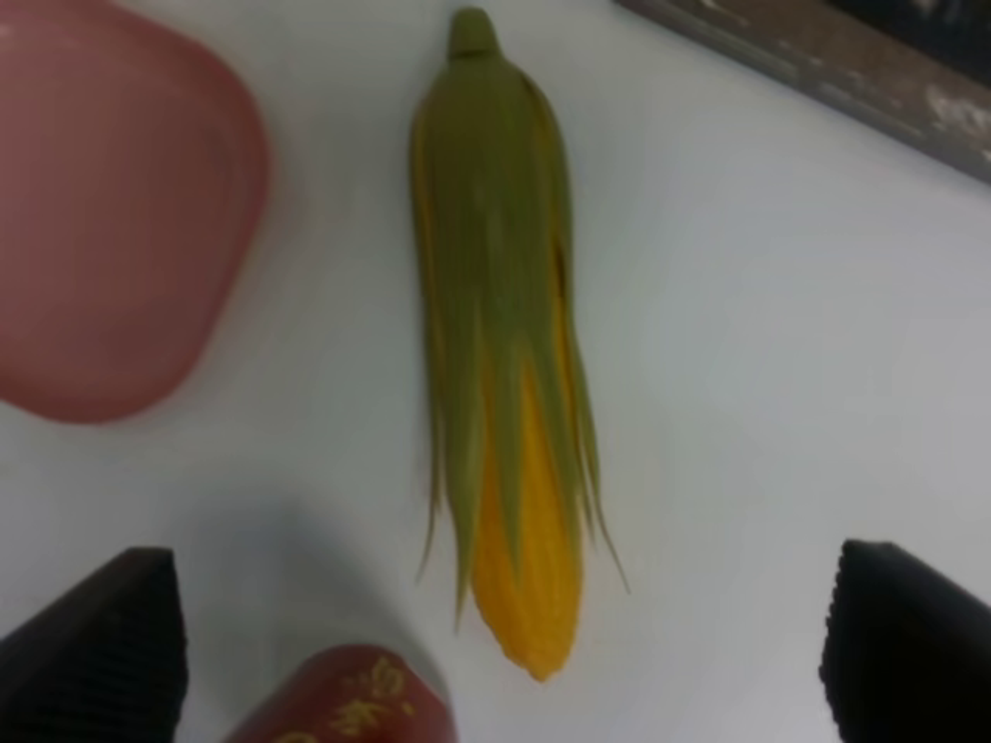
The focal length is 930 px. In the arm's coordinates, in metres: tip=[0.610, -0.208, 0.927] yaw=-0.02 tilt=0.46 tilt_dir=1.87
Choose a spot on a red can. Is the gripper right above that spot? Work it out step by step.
Red can: at (349, 705)
Going straight down, the gripper lands at: (591, 497)
Error right in the picture ≈ -0.069 m
Error up in the picture ≈ -0.057 m
Picture right, in the arm's axes = (cos(yaw), sin(yaw)) = (cos(-0.02), sin(-0.02)) = (1.000, -0.020)
Picture up, in the arm's axes = (-sin(yaw), cos(yaw)) = (0.020, 1.000)
Move = error right × picture right + error up × picture up = -0.069 × (1.000, -0.020) + (-0.057) × (0.020, 1.000) = (-0.070, -0.056) m
Goal = tip + move = (0.610, -0.208) + (-0.070, -0.056) = (0.540, -0.264) m
Distance to move = √((-0.070)² + (-0.056)²) = 0.090 m
Lined up (within 0.02 m)? 0.090 ≥ 0.02, so no
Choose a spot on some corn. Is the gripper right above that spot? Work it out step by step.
Corn: at (499, 404)
Going straight down, the gripper lands at: (591, 497)
Error right in the picture ≈ -0.025 m
Error up in the picture ≈ 0.029 m
Picture right, in the arm's axes = (cos(yaw), sin(yaw)) = (cos(-0.02), sin(-0.02)) = (1.000, -0.020)
Picture up, in the arm's axes = (-sin(yaw), cos(yaw)) = (0.020, 1.000)
Move = error right × picture right + error up × picture up = -0.025 × (1.000, -0.020) + 0.029 × (0.020, 1.000) = (-0.024, 0.030) m
Goal = tip + move = (0.610, -0.208) + (-0.024, 0.030) = (0.586, -0.178) m
Distance to move = √((-0.024)² + 0.030²) = 0.038 m
Lined up (within 0.02 m)? 0.038 ≥ 0.02, so no
